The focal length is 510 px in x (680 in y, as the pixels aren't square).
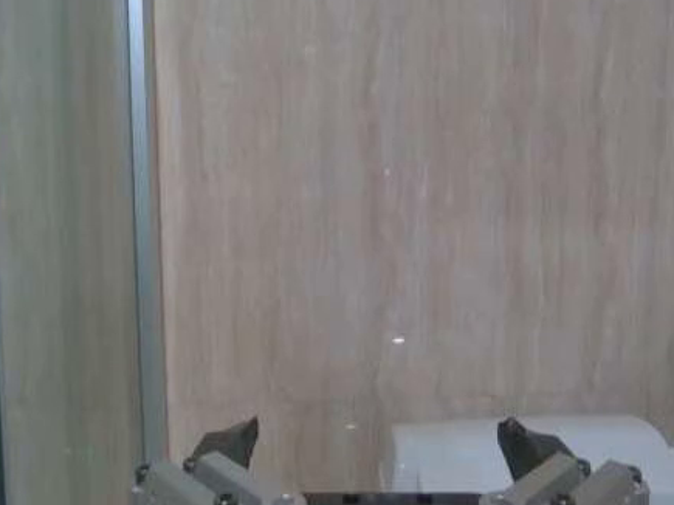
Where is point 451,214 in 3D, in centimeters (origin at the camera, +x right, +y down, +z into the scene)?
(19.4, -4.8, 84.5)

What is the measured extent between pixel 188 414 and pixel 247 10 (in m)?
0.503

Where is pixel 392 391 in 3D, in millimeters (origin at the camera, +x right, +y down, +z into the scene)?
(97, 180, 860)

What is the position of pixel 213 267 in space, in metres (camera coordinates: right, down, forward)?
(-0.202, 0.019, 0.835)

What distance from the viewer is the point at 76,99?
0.803m

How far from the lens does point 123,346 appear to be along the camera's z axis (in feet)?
2.668

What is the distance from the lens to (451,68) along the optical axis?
83.0 centimetres

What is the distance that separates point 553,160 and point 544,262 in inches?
5.19

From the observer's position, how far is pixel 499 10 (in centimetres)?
82.7

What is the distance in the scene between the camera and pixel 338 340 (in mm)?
851

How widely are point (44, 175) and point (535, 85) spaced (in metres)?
0.799

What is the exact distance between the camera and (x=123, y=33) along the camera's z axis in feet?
2.574

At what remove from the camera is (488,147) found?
841 millimetres

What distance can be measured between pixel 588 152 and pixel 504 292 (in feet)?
0.751

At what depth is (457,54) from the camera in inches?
32.67

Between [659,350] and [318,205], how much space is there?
64.4 centimetres

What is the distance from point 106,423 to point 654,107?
39.20 inches

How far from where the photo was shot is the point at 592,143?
847 millimetres
